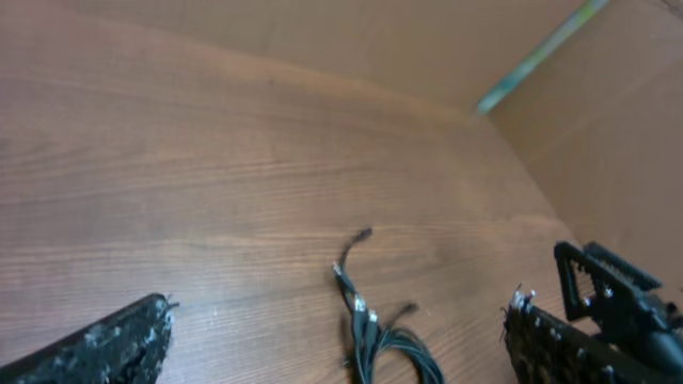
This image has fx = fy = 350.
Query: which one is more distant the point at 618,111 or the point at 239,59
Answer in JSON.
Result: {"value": "point at 618,111"}
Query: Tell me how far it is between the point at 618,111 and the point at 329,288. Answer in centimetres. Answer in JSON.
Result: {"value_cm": 83.2}
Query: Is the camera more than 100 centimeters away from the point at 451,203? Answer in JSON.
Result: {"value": false}
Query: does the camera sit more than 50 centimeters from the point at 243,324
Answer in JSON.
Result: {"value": false}
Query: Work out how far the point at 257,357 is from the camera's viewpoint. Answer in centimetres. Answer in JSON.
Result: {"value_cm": 33.3}
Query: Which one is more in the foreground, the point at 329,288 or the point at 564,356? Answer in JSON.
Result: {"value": "point at 564,356"}
